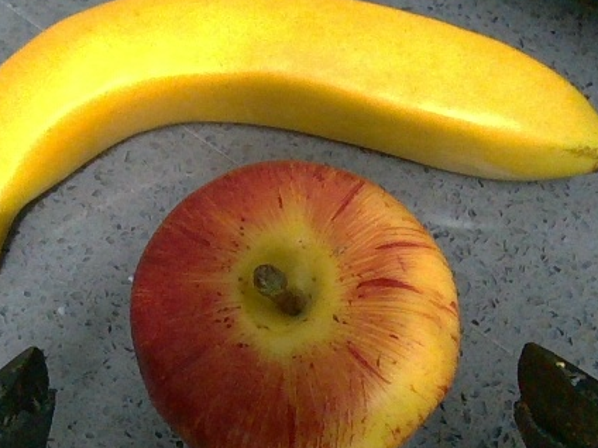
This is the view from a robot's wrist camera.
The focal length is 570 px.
Lining the jaws up with the curved yellow banana at (278,64) requires a translation of 0.7 cm to the right and 3.3 cm up.
Along the gripper's pointing direction, the curved yellow banana at (278,64) lies ahead of the fingertips by 7.7 cm.
